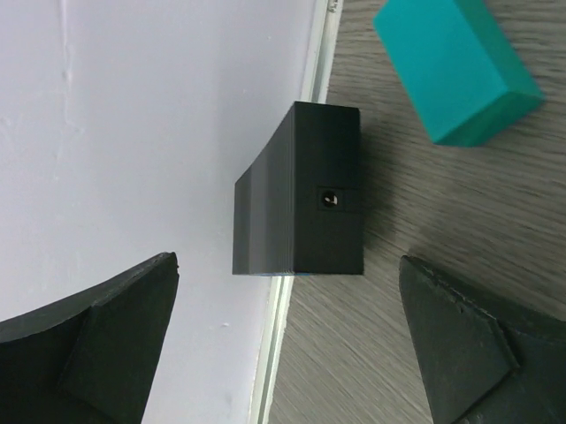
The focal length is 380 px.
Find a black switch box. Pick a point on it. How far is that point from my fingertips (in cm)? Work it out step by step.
Where the fingertips would meet: at (288, 260), depth ~ 14.9 cm
Black switch box: at (299, 211), depth ~ 14.0 cm
Forward = object depth - fingertip depth = 14.0 - 14.9 = -0.9 cm
Right of the fingertips ~ 0.4 cm
Down from the fingertips ~ -1.9 cm
Straight-line distance = sqrt(forward**2 + right**2 + down**2) = sqrt((-0.9)**2 + 0.4**2 + (-1.9)**2) = 2.1 cm
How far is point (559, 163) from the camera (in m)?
0.106
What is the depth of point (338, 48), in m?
0.173
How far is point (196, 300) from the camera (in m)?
0.283
